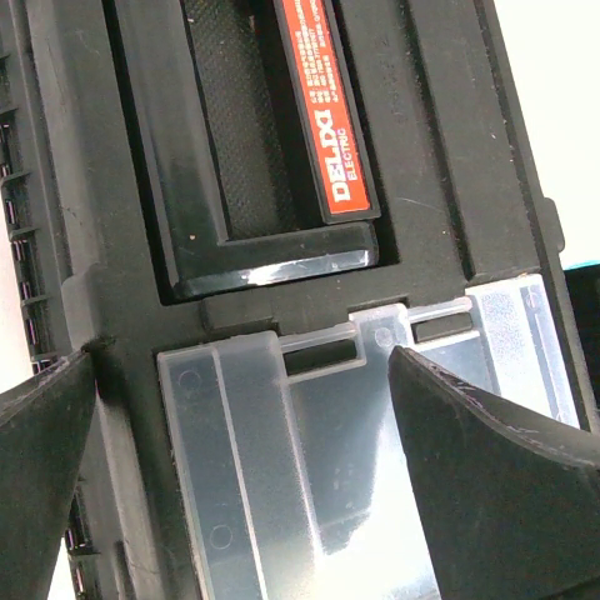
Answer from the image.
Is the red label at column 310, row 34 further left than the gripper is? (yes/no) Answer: No
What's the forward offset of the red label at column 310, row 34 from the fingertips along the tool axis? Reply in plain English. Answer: 9.4 cm or so.
